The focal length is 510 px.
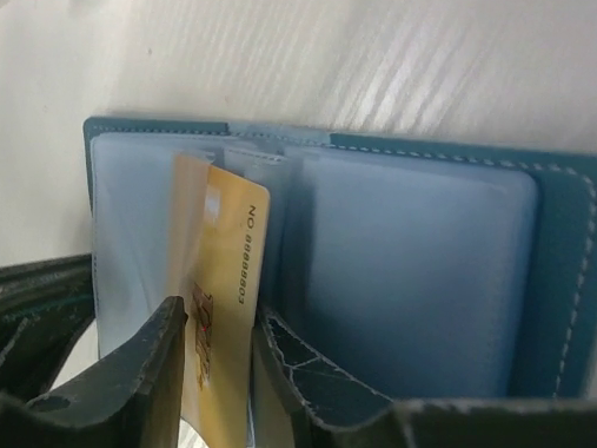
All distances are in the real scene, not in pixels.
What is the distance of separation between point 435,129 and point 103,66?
0.12 m

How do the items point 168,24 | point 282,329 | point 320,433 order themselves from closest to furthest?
1. point 320,433
2. point 282,329
3. point 168,24

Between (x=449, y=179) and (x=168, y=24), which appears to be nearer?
(x=449, y=179)

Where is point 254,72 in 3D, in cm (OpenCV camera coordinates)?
(-1.3, -4.2, 14.5)

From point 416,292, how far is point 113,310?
106 mm

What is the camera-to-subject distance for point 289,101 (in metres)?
0.14

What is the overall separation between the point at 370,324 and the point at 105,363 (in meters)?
0.07

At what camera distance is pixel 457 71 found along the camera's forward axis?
121 millimetres

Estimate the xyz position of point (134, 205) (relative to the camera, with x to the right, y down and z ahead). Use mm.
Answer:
(-55, -6, 166)

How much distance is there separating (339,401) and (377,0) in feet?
0.31

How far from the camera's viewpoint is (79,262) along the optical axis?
0.554 ft

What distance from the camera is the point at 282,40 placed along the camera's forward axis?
0.458 feet

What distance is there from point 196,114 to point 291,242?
52mm

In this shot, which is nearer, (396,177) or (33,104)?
(396,177)

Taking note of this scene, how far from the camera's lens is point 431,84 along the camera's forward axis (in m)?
0.12

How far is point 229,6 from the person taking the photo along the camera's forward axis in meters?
0.14

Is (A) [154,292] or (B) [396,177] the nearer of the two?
(B) [396,177]

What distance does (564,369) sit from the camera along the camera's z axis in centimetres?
11.8

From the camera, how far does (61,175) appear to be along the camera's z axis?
0.629 ft

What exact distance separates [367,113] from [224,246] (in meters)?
0.05

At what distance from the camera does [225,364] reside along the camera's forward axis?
0.14m

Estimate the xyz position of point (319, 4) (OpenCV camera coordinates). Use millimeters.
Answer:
(5, -55, 133)

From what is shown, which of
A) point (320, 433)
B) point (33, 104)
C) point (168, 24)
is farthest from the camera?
point (33, 104)
